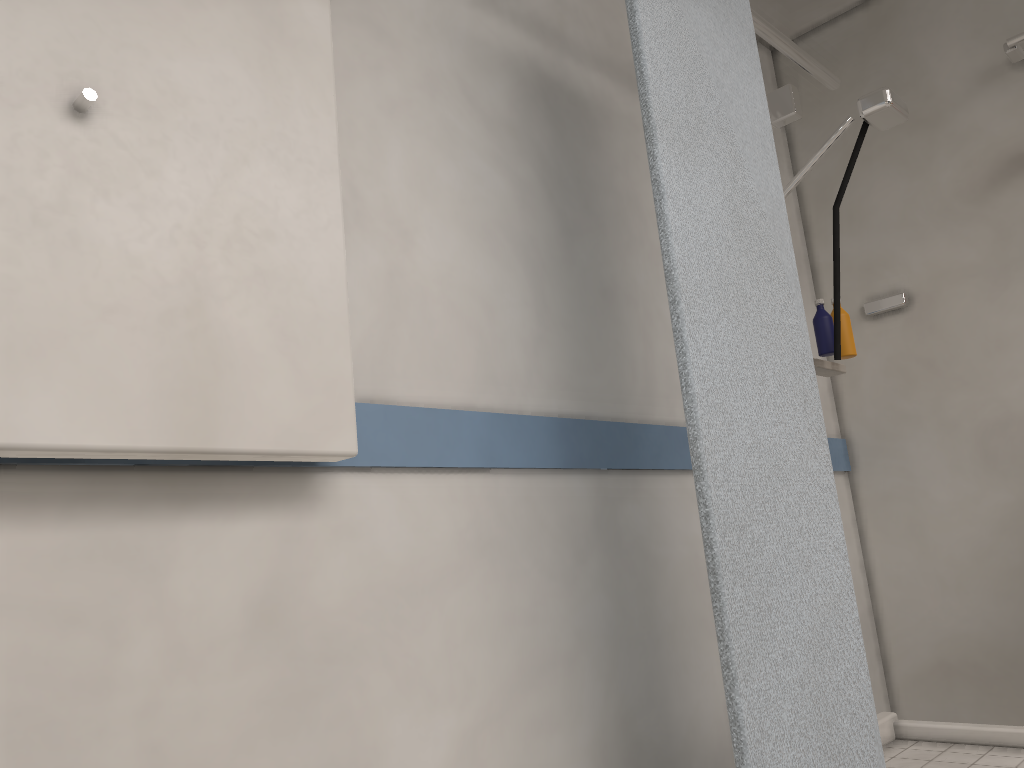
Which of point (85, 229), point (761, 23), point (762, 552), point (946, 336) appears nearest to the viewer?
point (85, 229)

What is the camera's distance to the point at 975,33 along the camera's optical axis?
9.587 ft

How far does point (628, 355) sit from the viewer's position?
2.265m

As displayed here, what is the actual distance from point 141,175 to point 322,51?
0.478 metres

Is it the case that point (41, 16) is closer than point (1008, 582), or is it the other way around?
point (41, 16)

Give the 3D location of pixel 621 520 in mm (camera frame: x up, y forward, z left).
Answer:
(-340, 2088, -273)

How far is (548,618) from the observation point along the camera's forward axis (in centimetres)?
183.1

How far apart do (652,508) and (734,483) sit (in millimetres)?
633

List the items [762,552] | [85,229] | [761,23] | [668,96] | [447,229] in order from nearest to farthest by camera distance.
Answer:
[85,229], [762,552], [668,96], [447,229], [761,23]

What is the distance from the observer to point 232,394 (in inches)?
50.34

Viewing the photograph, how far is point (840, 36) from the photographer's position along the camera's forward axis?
3267 millimetres

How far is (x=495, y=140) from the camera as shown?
2056mm

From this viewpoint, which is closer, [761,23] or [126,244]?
[126,244]

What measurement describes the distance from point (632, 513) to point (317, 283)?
3.496 feet

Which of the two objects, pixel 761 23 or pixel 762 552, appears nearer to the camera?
pixel 762 552

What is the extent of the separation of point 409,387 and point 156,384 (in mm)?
577

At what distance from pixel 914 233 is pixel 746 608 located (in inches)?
80.62

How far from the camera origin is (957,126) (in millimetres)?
2940

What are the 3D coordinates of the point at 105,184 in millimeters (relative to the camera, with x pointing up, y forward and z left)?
(287, 1207, 585)

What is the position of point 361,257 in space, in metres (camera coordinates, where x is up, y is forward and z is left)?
(0.253, 1.674, 0.300)

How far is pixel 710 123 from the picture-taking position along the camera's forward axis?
1834mm

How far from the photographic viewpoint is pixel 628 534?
2096 mm

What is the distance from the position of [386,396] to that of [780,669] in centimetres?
90.2
